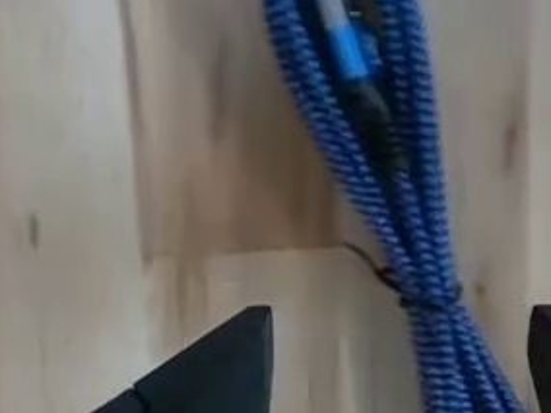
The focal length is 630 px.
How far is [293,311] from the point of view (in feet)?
0.48

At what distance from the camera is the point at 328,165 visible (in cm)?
13.0

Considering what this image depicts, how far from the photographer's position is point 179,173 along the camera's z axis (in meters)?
0.14

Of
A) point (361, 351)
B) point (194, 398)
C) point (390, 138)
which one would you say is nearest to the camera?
point (194, 398)

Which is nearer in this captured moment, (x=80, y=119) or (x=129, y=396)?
(x=129, y=396)

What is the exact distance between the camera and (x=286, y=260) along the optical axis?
14.5 centimetres

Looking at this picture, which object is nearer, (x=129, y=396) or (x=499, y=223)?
(x=129, y=396)

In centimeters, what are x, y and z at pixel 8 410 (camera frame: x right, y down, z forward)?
(-6.1, 4.7, 15.2)

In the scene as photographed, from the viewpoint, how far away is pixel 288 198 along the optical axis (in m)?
0.14

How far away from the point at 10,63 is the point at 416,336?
106 mm

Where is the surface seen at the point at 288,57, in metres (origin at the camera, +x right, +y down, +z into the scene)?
(0.003, -0.029, 0.125)

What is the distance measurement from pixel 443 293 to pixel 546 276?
0.03 metres

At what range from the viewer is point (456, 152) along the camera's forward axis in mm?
140

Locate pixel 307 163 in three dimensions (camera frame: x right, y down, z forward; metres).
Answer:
(0.008, -0.010, 0.142)

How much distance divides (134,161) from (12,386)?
60 mm

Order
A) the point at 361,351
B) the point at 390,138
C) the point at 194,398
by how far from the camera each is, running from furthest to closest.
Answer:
the point at 361,351 → the point at 390,138 → the point at 194,398

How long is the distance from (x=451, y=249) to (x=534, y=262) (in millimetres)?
21

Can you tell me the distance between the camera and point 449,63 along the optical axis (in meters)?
0.14

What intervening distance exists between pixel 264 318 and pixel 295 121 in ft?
0.18

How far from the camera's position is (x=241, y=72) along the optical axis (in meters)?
0.14

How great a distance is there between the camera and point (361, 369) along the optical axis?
149 millimetres

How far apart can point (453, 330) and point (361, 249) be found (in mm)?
28

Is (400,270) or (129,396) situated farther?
(400,270)
